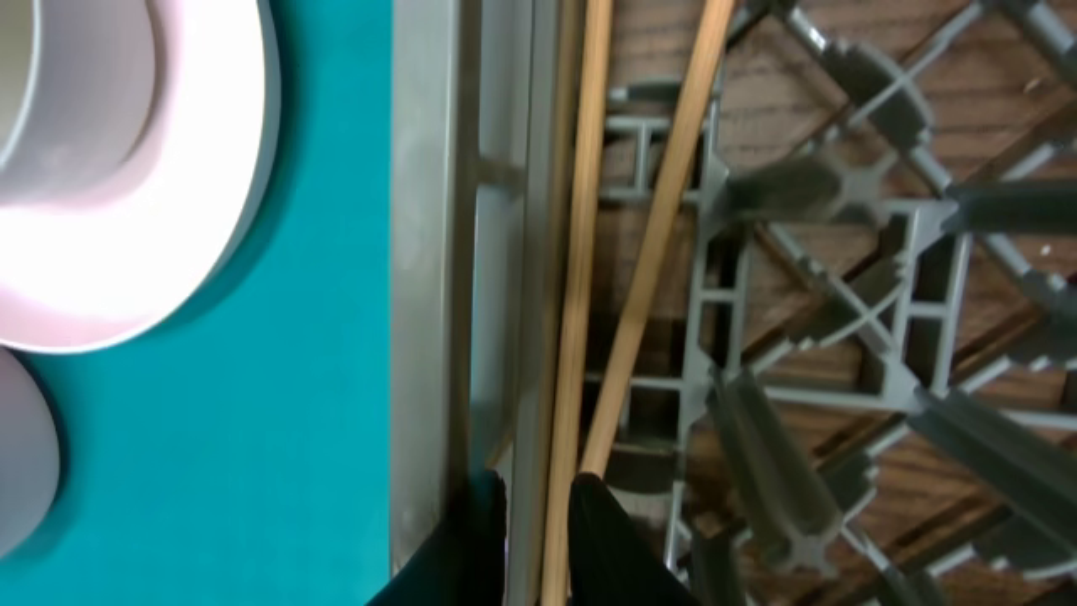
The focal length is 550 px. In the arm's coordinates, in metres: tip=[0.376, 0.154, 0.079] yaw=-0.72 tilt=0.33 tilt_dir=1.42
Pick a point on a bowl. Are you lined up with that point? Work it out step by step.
Bowl: pixel (76, 44)
Where the gripper would land: (569, 402)
Offset right in the image ≈ -0.136 m
Offset up in the image ≈ 0.095 m
Image right, in the arm's axes = (cos(yaw), sin(yaw)) = (cos(-0.72), sin(-0.72)) = (0.752, -0.659)
Image up, in the arm's axes = (-sin(yaw), cos(yaw)) = (0.659, 0.752)
Move = offset right × image right + offset up × image up = -0.136 × (0.752, -0.659) + 0.095 × (0.659, 0.752) = (-0.040, 0.161) m
Goal = tip + move = (0.376, 0.154) + (-0.040, 0.161) = (0.336, 0.315) m
Length of the move = √((-0.040)² + 0.161²) = 0.166 m
Lined up (within 0.02 m)? 0.166 ≥ 0.02, so no
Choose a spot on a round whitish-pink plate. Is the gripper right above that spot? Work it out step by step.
Round whitish-pink plate: pixel (113, 251)
Where the gripper would land: (569, 402)
Offset right in the image ≈ -0.171 m
Offset up in the image ≈ 0.035 m
Image right, in the arm's axes = (cos(yaw), sin(yaw)) = (cos(-0.72), sin(-0.72)) = (0.752, -0.659)
Image up, in the arm's axes = (-sin(yaw), cos(yaw)) = (0.659, 0.752)
Move = offset right × image right + offset up × image up = -0.171 × (0.752, -0.659) + 0.035 × (0.659, 0.752) = (-0.106, 0.139) m
Goal = tip + move = (0.376, 0.154) + (-0.106, 0.139) = (0.270, 0.293) m
Length of the move = √((-0.106)² + 0.139²) = 0.175 m
Lined up (within 0.02 m)? 0.175 ≥ 0.02, so no
